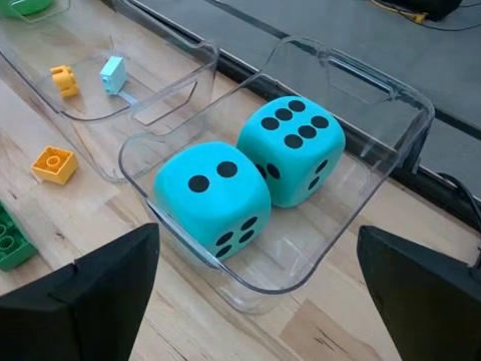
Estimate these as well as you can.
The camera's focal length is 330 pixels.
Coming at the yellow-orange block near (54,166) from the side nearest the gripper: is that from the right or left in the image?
right
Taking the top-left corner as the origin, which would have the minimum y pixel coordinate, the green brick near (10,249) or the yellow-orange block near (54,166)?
the yellow-orange block
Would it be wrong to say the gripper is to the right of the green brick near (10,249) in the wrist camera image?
no
